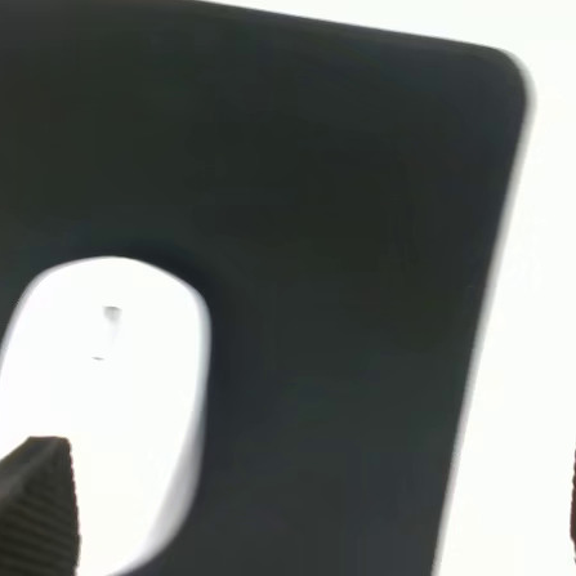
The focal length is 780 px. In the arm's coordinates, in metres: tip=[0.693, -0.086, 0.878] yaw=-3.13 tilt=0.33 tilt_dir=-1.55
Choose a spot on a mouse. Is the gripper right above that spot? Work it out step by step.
Mouse: at (98, 397)
Where the gripper would land: (293, 323)
Error right in the image ≈ -0.064 m
Error up in the image ≈ -0.024 m
Image right, in the arm's axes = (cos(yaw), sin(yaw)) = (cos(-3.13), sin(-3.13)) = (-1.000, -0.012)
Image up, in the arm's axes = (-sin(yaw), cos(yaw)) = (0.012, -1.000)
Move = error right × image right + error up × image up = -0.064 × (-1.000, -0.012) + (-0.024) × (0.012, -1.000) = (0.064, 0.025) m
Goal = tip + move = (0.693, -0.086) + (0.064, 0.025) = (0.757, -0.061) m
Distance to move = √(0.064² + 0.025²) = 0.069 m
Lined up (within 0.02 m)? 0.069 ≥ 0.02, so no
